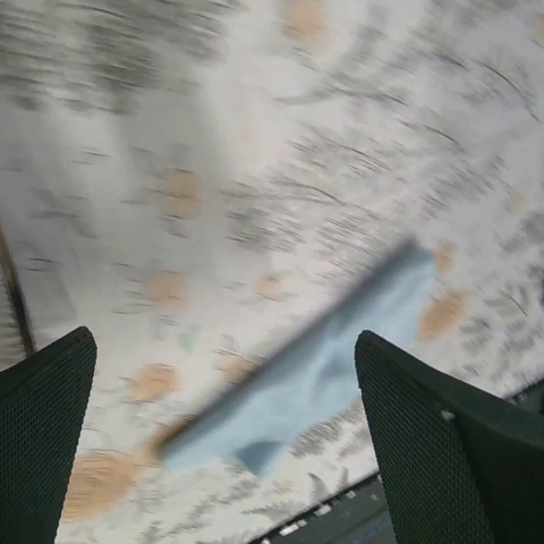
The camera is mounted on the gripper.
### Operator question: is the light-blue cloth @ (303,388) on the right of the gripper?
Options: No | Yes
Yes

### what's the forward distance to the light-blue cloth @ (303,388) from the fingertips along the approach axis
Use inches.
0.7 inches

